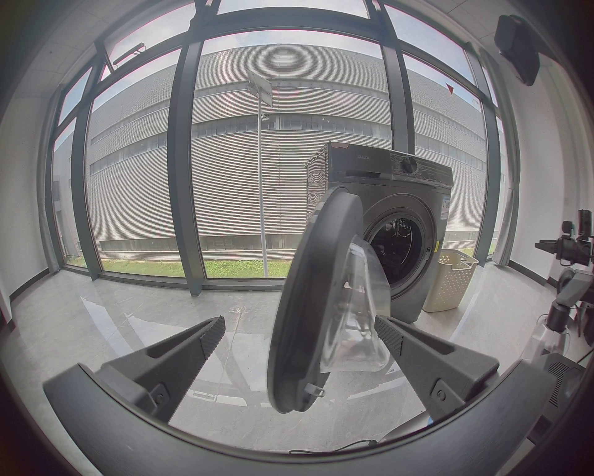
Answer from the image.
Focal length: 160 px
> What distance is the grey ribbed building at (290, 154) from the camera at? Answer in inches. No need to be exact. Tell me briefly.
Roughly 38 inches.
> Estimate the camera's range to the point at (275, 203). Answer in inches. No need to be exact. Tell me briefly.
It's roughly 41 inches from the lens.
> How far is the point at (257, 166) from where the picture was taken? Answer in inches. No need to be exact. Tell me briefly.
39 inches from the camera.
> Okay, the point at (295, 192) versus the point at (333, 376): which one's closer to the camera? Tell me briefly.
The point at (333, 376) is closer.
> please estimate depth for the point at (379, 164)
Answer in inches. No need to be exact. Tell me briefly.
The point at (379, 164) sits about 18 inches away.
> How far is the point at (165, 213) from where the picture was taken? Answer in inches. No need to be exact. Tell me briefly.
It's 39 inches away.
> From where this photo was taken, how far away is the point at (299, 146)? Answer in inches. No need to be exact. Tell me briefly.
38 inches.
